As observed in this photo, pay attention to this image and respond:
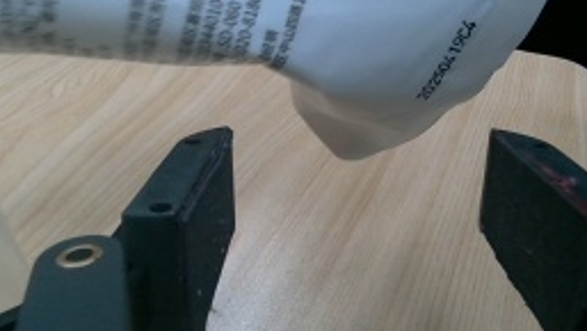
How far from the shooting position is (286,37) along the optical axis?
8.6 centimetres

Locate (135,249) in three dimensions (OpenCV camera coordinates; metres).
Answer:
(-0.022, 0.012, 0.072)

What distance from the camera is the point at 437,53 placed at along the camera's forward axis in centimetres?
9.4

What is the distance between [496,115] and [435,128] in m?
0.040

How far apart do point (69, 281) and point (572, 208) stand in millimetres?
70

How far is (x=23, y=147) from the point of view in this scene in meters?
0.248

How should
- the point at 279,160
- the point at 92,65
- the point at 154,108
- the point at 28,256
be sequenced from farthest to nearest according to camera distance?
1. the point at 92,65
2. the point at 154,108
3. the point at 279,160
4. the point at 28,256

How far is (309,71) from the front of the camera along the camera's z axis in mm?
90

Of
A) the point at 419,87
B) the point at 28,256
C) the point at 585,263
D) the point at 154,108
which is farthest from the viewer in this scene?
the point at 154,108

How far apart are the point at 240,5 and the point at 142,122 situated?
19.5 centimetres

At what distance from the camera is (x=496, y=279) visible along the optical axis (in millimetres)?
183

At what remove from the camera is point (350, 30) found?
3.42 inches

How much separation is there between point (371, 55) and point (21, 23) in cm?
6.0

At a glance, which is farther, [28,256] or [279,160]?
[279,160]

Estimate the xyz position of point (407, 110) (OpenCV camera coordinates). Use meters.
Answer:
(0.024, -0.012, 0.103)

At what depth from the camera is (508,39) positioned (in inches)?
3.83

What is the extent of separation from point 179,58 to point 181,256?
3.7 centimetres

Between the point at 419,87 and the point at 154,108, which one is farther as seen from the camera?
the point at 154,108

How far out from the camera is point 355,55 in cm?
8.9

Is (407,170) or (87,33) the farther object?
(407,170)

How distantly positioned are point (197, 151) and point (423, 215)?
14.0 centimetres

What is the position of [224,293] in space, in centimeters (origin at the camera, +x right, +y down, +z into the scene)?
(-2.4, 4.5, 18.0)

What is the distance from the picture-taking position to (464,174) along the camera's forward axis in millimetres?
230
